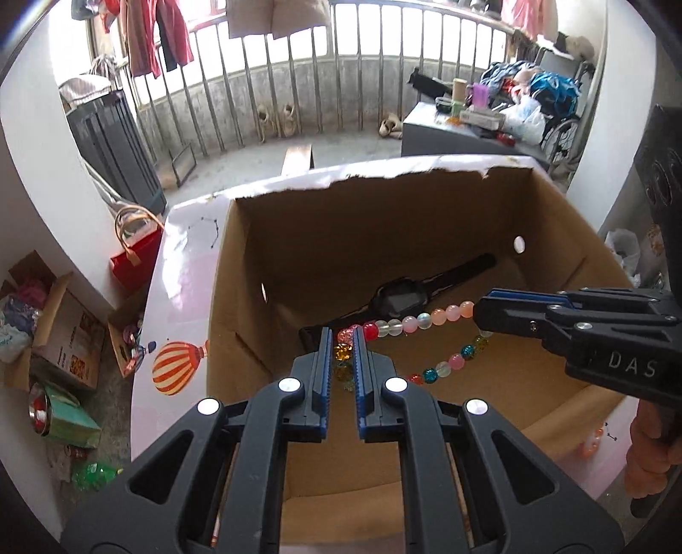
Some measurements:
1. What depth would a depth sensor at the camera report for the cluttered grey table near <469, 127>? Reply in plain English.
Around 0.77m.
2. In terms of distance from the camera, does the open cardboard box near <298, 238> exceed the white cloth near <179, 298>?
nope
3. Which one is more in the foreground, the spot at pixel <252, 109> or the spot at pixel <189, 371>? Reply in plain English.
The spot at pixel <189, 371> is closer to the camera.
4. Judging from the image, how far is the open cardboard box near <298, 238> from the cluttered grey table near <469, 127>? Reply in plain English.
Around 0.89m, point to point.
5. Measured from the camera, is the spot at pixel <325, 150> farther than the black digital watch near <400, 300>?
yep
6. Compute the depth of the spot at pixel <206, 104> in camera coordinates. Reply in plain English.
Around 1.34m.
